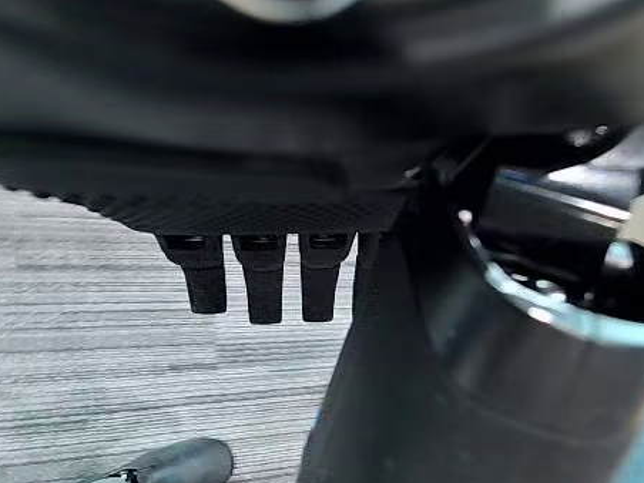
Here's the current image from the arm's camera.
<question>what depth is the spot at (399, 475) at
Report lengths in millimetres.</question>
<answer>The spot at (399, 475) sits about 71 millimetres away.</answer>
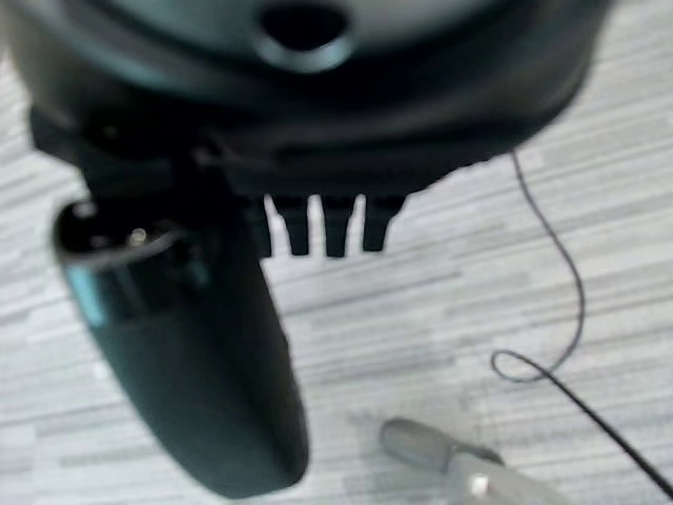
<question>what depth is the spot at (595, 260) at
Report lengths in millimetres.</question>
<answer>The spot at (595, 260) sits about 620 millimetres away.</answer>
